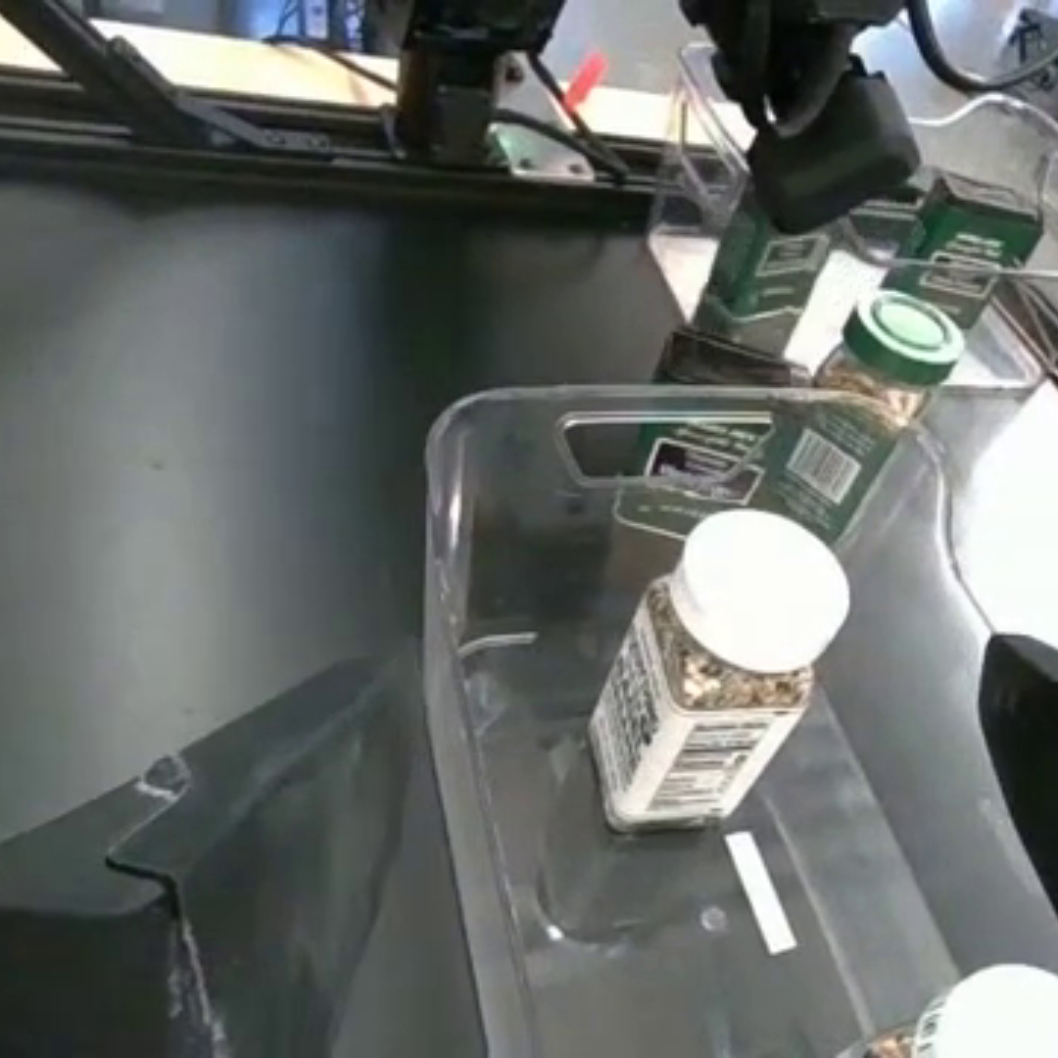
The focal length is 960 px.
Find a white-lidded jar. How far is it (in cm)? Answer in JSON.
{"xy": [739, 618], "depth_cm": 23.8}
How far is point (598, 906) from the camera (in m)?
0.29
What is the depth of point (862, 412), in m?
0.32
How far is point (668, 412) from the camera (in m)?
0.30
